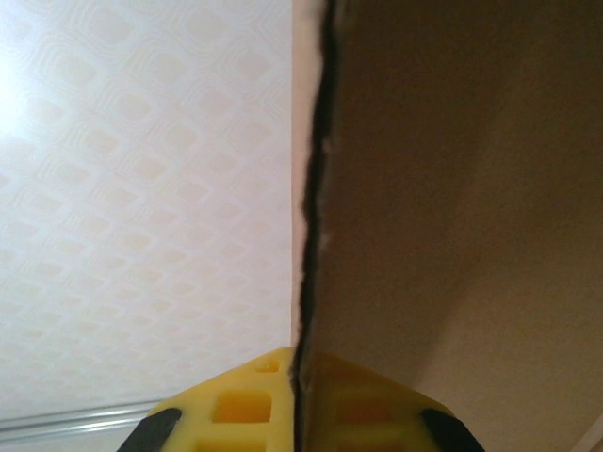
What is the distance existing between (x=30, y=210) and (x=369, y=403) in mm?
422

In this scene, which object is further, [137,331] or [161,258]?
[137,331]

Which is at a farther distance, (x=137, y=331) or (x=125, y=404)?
(x=125, y=404)

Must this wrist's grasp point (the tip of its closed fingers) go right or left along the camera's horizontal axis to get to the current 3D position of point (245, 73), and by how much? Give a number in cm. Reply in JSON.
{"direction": "left", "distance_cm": 4.9}

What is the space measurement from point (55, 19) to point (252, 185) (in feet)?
0.697

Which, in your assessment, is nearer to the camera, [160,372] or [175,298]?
[175,298]

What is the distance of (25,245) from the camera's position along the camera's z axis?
1.321ft

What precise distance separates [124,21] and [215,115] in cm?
9.8

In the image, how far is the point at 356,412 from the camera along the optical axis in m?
0.069

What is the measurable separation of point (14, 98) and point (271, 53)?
21.4cm

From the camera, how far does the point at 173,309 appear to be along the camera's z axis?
20.70 inches

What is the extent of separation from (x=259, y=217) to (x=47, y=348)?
1.278 ft

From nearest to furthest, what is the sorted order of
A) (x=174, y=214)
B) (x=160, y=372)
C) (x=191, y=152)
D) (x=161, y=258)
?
(x=191, y=152) → (x=174, y=214) → (x=161, y=258) → (x=160, y=372)

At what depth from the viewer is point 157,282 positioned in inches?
18.90

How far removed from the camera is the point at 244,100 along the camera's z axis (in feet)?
1.103

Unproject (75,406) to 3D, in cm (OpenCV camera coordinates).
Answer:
(-41.9, 33.0, 68.3)

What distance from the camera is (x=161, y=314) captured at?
529mm

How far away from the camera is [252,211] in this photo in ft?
1.397

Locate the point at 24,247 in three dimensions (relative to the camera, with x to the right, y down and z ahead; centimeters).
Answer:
(-30.4, 2.0, 40.3)

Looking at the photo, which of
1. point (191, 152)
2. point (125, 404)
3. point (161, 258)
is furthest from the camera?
point (125, 404)

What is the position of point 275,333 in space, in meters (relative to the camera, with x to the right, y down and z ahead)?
(-0.043, 0.175, 0.620)

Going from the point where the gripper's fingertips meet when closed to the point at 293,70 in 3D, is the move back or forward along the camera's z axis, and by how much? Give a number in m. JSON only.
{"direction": "forward", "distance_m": 0.232}

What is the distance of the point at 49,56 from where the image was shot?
0.285m

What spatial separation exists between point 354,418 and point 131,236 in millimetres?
407

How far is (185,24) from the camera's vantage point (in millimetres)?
286

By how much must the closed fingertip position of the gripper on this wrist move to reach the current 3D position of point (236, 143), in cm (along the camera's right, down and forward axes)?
(-6.4, -12.0, 27.1)

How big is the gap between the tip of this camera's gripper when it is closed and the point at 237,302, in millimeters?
462
